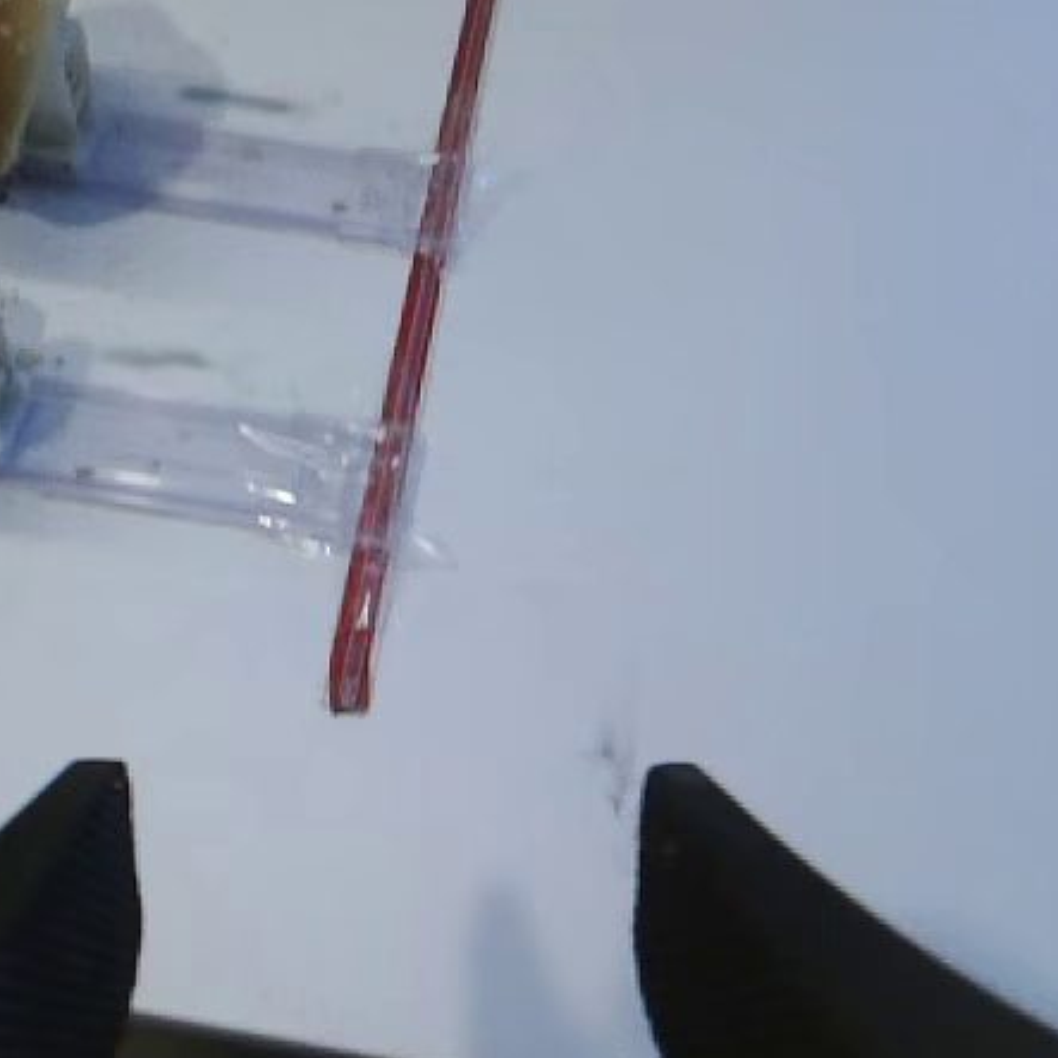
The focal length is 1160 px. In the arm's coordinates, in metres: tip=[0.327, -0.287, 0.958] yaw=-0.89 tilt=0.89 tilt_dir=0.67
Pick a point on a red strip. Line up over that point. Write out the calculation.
Red strip: pixel (352, 655)
Where the gripper would land: (372, 1039)
Gap right in the image ≈ -0.006 m
Gap up in the image ≈ 0.092 m
Image right, in the arm's axes = (cos(yaw), sin(yaw)) = (cos(-0.89), sin(-0.89)) = (0.629, -0.777)
Image up, in the arm's axes = (-sin(yaw), cos(yaw)) = (0.777, 0.629)
Move = gap right × image right + gap up × image up = -0.006 × (0.629, -0.777) + 0.092 × (0.777, 0.629) = (0.068, 0.063) m
Goal = tip + move = (0.327, -0.287) + (0.068, 0.063) = (0.395, -0.224) m
Length of the move = √(0.068² + 0.063²) = 0.093 m
Lined up to begin with (within 0.02 m)? 0.093 ≥ 0.02, so no
